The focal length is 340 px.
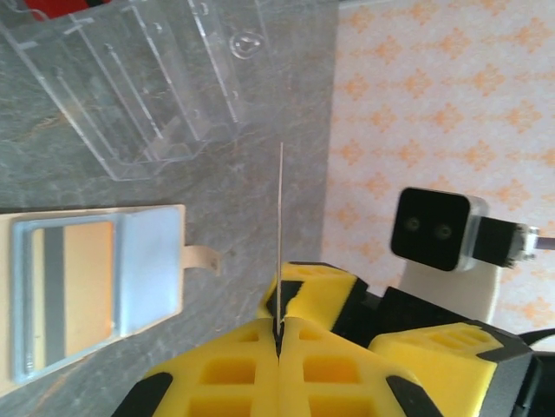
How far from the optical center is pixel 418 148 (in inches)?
26.81

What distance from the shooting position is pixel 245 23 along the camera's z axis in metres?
0.386

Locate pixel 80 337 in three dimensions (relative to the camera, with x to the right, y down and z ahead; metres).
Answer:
(-0.130, 0.086, 0.227)

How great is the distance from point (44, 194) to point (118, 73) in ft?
0.330

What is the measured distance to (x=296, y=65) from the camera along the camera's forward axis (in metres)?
0.523

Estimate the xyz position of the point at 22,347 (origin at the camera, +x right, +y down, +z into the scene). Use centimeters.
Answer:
(-14.6, 8.0, 19.6)

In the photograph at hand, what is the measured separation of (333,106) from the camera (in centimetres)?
74.6

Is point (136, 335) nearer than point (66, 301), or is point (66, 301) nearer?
point (66, 301)

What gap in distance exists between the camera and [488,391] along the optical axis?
105 millimetres

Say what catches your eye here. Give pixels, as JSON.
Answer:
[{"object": "clear acrylic stand", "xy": [147, 78]}]

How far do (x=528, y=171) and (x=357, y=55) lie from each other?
399 mm

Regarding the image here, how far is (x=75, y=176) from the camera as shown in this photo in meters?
0.224

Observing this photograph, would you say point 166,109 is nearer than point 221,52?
Yes

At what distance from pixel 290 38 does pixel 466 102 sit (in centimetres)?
37.4

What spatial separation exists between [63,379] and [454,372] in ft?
0.800

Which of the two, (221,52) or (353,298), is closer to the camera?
(353,298)

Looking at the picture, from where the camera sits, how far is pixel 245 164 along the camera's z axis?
1.369ft

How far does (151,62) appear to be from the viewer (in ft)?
0.886
